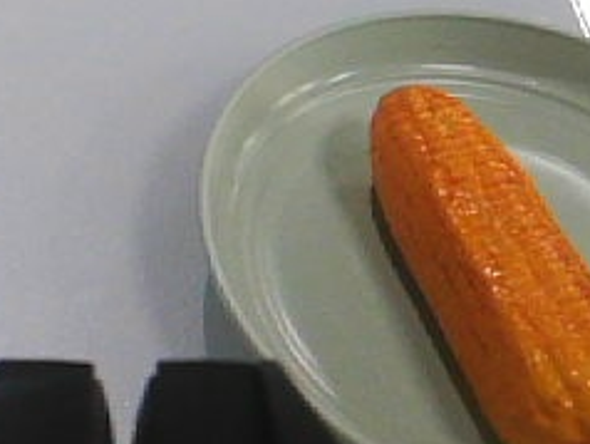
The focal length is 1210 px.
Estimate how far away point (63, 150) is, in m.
0.414
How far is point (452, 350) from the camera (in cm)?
36.2
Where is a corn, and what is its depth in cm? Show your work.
Location: (561, 378)
Opposite edges: (439, 324), (571, 244)
Apparent size = √((571 − 439)² + (324 − 244)²) = 154 px
Physical size ≈ 4.3 cm
Distance from the camera = focal length × physical size / apparent size = 1210 × 4.3 / 154 = 33.8 cm
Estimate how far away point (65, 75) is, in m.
0.439
